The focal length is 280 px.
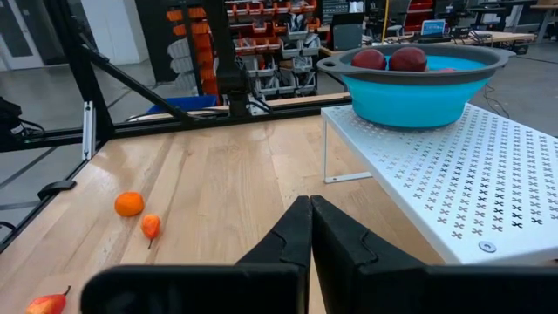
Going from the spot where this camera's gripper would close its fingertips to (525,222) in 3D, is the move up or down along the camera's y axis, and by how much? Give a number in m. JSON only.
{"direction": "down", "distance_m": 0.028}

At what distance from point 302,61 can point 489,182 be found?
227.9cm

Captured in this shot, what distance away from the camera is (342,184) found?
1.665 ft

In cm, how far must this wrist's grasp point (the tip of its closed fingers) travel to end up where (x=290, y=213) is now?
2.3

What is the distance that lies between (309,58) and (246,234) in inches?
86.21

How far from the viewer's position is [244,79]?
742 mm

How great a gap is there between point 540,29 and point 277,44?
5.355m

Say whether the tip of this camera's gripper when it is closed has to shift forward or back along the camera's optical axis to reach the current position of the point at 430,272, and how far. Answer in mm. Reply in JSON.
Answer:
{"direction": "back", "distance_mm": 75}

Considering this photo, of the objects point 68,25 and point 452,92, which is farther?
point 68,25

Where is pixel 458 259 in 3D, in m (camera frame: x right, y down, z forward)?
(0.116, 0.065, 0.184)

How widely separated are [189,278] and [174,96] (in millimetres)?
3609

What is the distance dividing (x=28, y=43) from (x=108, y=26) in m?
1.301

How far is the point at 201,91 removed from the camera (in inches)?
112.16

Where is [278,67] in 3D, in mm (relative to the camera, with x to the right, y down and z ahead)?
(-16, -787, 2429)

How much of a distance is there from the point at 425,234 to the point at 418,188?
0.161ft

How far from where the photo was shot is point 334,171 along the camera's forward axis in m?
0.546

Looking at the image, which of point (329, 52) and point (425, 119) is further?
point (329, 52)

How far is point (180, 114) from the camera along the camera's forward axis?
2.561ft

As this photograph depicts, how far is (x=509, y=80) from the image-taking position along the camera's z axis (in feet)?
12.423

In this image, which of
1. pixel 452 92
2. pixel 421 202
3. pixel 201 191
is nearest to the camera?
pixel 421 202

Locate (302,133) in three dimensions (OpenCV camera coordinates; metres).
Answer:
(0.055, -0.066, 0.718)

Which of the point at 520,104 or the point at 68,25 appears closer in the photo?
the point at 68,25

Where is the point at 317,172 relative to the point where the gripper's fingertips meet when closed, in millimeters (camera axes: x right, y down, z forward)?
(62, 7, 440)

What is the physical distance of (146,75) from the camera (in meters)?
4.722

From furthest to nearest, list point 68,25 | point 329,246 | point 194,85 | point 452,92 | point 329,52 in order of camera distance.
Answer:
point 194,85, point 329,52, point 68,25, point 452,92, point 329,246

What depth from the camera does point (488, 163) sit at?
27.9 centimetres

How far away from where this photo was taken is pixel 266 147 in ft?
2.152
